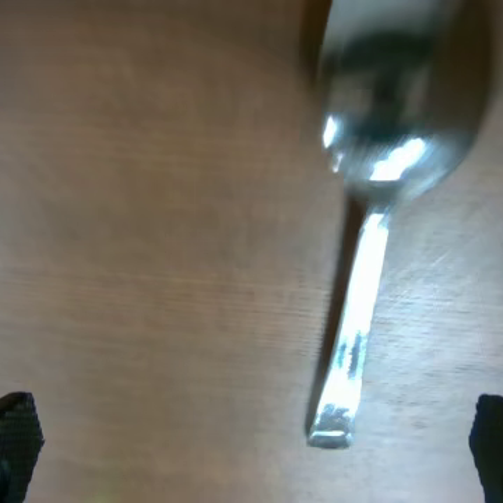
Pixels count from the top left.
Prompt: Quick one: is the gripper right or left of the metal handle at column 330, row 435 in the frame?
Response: left

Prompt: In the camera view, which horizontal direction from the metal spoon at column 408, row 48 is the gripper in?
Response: left

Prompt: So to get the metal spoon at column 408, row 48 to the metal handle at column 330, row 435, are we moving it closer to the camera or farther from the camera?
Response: farther

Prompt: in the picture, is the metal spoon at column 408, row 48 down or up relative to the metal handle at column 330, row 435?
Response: up

